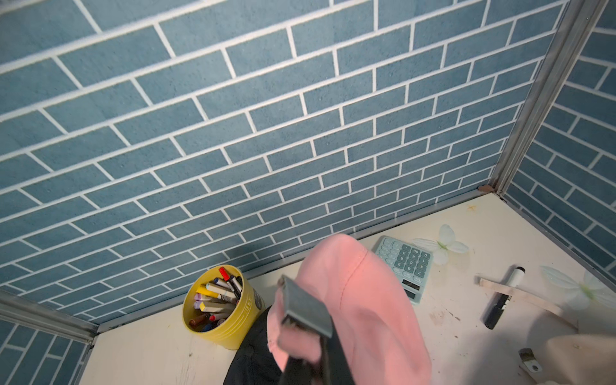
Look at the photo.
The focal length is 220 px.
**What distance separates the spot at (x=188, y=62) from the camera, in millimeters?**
About 298 millimetres

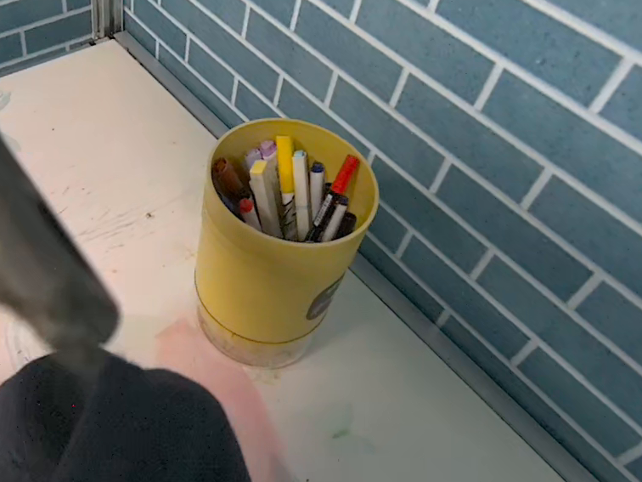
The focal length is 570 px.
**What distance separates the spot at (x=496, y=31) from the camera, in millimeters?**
About 428 millimetres

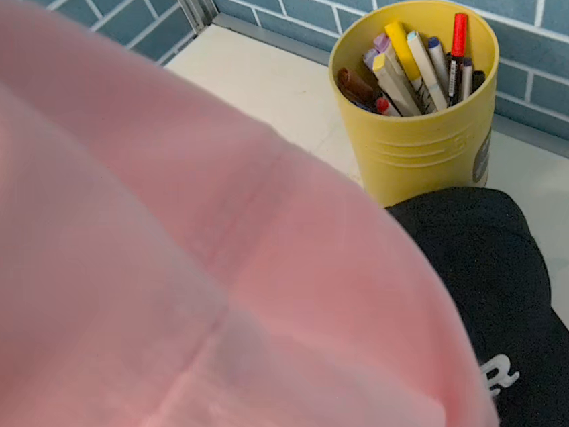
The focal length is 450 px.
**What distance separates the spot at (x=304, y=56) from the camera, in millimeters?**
About 620 millimetres

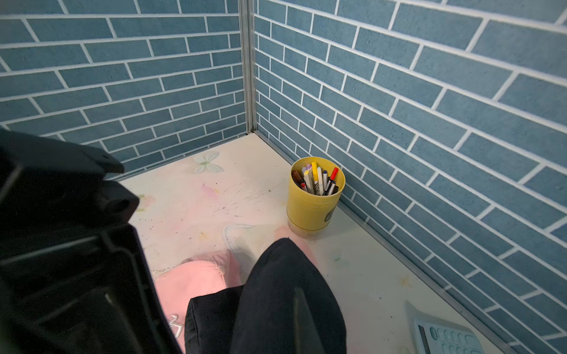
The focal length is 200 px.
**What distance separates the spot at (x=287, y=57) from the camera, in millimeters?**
About 554 millimetres

